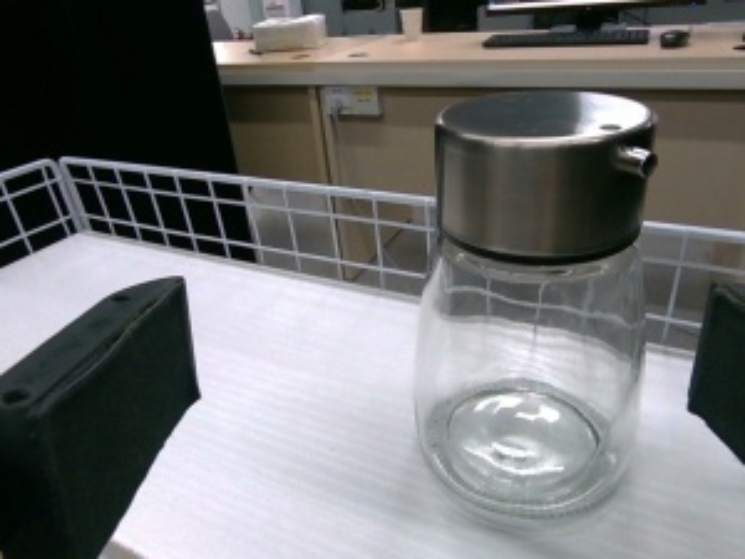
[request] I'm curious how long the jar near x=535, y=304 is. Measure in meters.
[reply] Roughly 0.117 m at its longest.
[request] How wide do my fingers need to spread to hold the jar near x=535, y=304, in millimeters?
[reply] It measures about 56 mm.
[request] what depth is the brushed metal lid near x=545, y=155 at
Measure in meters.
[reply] Roughly 0.108 m from the viewpoint.
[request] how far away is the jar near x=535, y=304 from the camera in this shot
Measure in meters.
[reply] That's 0.125 m.
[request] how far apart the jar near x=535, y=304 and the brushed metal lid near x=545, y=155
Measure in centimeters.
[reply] 3.5 cm
